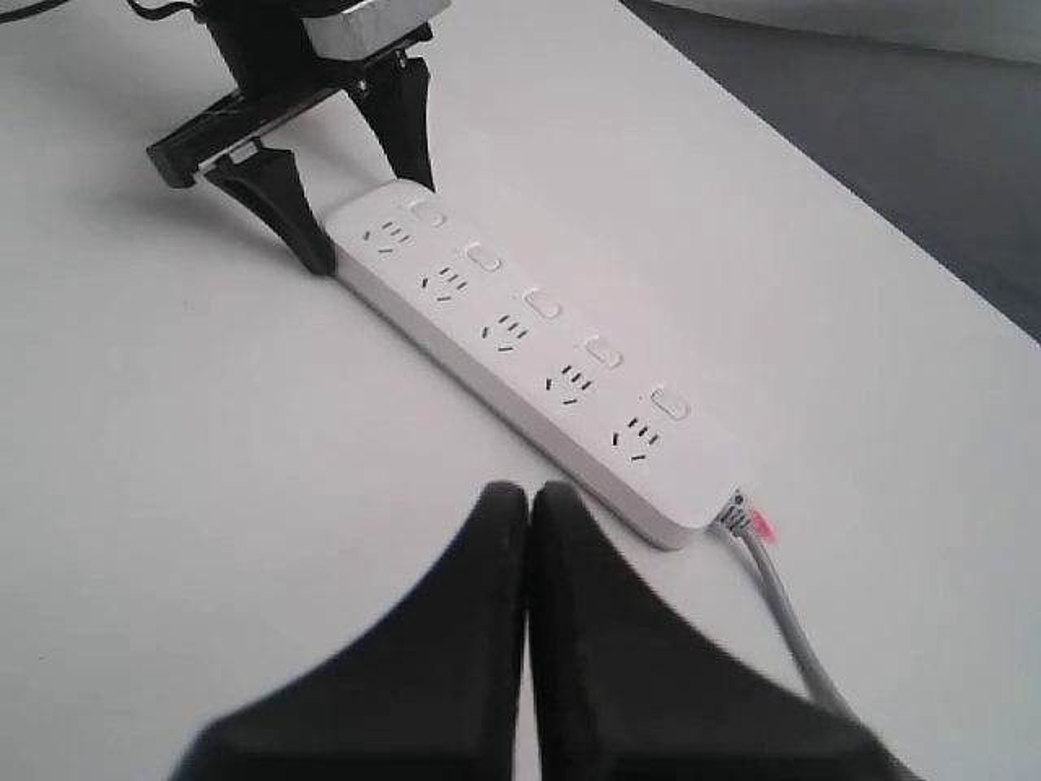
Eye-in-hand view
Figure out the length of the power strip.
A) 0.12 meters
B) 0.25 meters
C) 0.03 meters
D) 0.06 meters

B

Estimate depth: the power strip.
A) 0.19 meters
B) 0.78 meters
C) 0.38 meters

C

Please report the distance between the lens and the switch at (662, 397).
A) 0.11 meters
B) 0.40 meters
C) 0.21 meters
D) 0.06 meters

B

